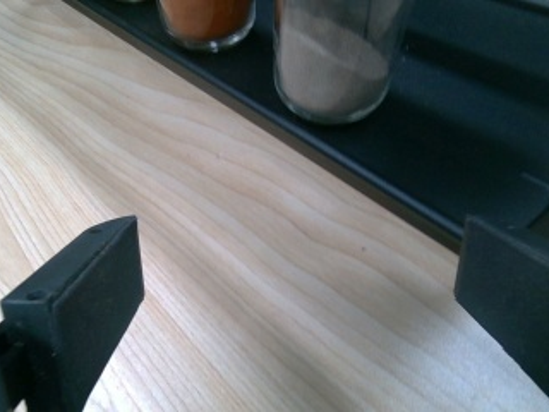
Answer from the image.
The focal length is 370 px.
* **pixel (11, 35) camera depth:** 0.277 meters.
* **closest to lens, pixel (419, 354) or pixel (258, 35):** Pixel (419, 354).
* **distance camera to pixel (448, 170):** 0.180 meters.
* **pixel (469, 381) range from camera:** 0.141 meters.
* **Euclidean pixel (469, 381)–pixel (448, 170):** 0.092 meters.
